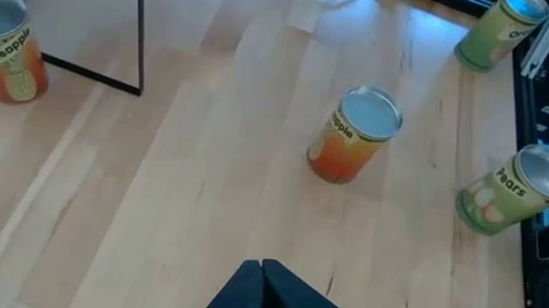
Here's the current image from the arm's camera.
Q: Treating the image as a 2D array with row 0 at the bottom, is the green-labelled can seen at (533, 183) in a lower-numbered row than the orange can seen at (366, 120)?
a: no
b: yes
A: b
Q: In an unaltered print of this photo, which half, right or left, should you tell a friend to check for the orange can seen at (366, 120)?
a: right
b: left
A: a
Q: Claim one: the orange can seen at (366, 120) sits left of the green-labelled can seen at (533, 183). Claim two: the orange can seen at (366, 120) sits right of the green-labelled can seen at (533, 183). Which claim is false, the first claim or the second claim?
a: the first claim
b: the second claim
A: b
